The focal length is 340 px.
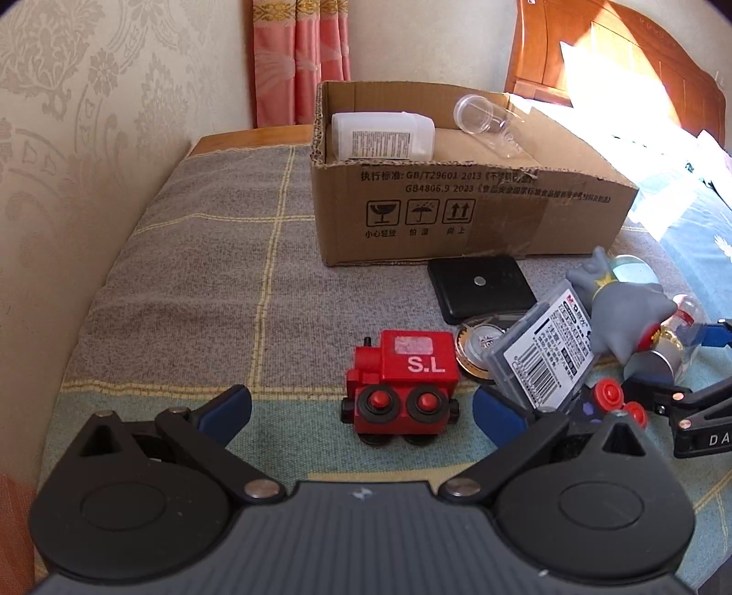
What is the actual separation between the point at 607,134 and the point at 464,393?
4.297 ft

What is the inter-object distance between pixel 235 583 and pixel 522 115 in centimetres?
46.8

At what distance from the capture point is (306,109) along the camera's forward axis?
2.471 feet

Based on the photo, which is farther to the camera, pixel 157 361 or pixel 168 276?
pixel 168 276

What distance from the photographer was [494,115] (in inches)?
14.66

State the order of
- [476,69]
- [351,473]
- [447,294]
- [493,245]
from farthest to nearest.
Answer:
[476,69]
[493,245]
[447,294]
[351,473]

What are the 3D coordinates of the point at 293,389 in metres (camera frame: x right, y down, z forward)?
(-0.036, 0.043, 0.172)

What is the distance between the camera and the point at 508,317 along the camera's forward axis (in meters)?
0.19

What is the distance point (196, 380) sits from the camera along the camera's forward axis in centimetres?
17.1

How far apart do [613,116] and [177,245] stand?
5.033 ft

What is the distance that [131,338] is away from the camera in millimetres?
182

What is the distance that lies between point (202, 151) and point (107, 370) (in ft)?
1.01

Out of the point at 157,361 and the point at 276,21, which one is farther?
the point at 276,21

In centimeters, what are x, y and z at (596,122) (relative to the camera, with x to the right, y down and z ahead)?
(92.2, -72.2, 95.0)

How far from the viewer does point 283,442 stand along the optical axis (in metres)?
0.15

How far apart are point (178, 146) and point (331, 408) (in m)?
0.39

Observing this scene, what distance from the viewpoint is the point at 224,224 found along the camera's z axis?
251 mm

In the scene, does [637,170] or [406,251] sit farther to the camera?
[637,170]

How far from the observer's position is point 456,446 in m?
0.15

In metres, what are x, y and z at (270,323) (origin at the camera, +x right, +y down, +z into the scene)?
(-0.054, 0.009, 0.197)

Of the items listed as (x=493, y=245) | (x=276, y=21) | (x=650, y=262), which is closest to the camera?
(x=493, y=245)

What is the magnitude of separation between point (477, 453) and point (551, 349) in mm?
69

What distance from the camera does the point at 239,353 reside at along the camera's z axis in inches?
7.26
